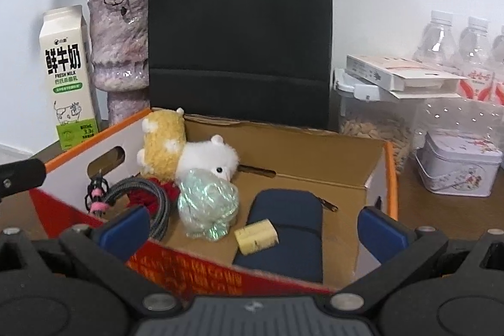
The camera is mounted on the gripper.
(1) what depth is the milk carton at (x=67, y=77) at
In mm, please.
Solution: 425
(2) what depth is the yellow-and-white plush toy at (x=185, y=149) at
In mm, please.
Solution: 362
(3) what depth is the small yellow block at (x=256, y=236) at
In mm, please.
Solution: 243
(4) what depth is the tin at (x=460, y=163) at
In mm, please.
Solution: 332
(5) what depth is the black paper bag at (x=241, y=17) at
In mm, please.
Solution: 370
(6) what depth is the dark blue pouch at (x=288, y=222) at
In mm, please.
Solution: 273
